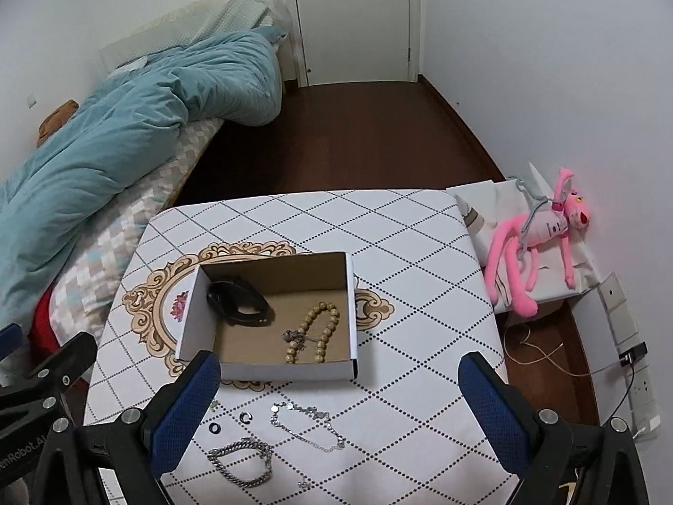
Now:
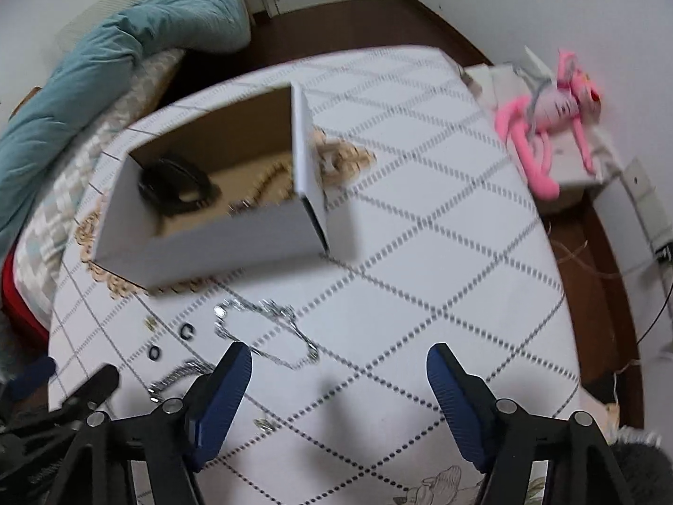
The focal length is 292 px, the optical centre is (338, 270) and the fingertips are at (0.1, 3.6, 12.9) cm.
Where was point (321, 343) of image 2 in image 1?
[346, 437]
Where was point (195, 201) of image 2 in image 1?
[252, 316]
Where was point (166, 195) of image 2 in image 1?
[230, 308]
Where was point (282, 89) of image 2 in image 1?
[337, 254]
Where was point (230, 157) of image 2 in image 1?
[285, 288]
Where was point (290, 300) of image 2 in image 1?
[327, 408]
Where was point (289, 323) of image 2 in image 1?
[325, 423]
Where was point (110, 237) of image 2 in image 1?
[187, 342]
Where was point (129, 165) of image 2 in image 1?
[201, 278]
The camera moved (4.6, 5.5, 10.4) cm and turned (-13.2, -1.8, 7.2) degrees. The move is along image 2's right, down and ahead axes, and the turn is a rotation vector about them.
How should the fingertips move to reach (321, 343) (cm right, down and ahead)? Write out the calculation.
Same point in image 1: (346, 437)
Lens distortion: too large to triangulate
Depth by eye ≈ 18.8 cm
Right of the camera = (x - centre x) · depth / focal length = (321 - 338) · 18.8 / 292 = -1.1 cm
Down from the camera = (y - centre y) · depth / focal length = (343 - 270) · 18.8 / 292 = 4.7 cm
Offset = (right, down, depth) - fingertips = (-1.1, 4.7, 18.8) - (0.1, 3.6, 12.9) = (-1.2, 1.1, 5.9) cm
Is that point where the fingertips would close? no
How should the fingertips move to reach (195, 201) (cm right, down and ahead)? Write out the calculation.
Same point in image 1: (252, 316)
Lens distortion: too large to triangulate
Depth by eye ≈ 24.4 cm
Right of the camera ≈ -13.4 cm
Down from the camera ≈ -6.5 cm
Offset = (right, down, depth) - fingertips = (-13.4, -6.5, 24.4) - (0.1, 3.6, 12.9) = (-13.5, -10.1, 11.5) cm
Is that point where the fingertips would close? no
